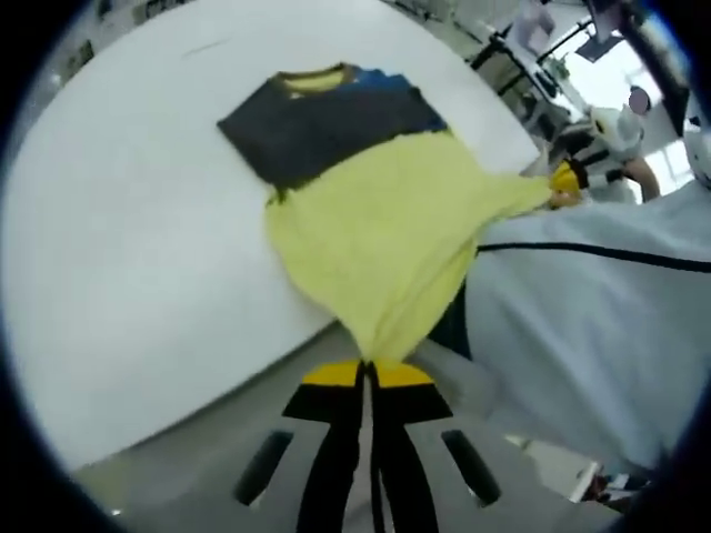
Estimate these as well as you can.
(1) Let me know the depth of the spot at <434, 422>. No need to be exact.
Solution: 6 cm.
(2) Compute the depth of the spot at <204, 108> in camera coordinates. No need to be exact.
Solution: 23 cm.
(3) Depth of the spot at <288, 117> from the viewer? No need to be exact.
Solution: 26 cm.
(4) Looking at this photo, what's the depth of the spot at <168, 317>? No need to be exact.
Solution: 18 cm.
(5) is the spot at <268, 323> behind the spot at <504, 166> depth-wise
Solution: No.
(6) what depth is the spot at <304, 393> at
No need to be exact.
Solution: 8 cm.
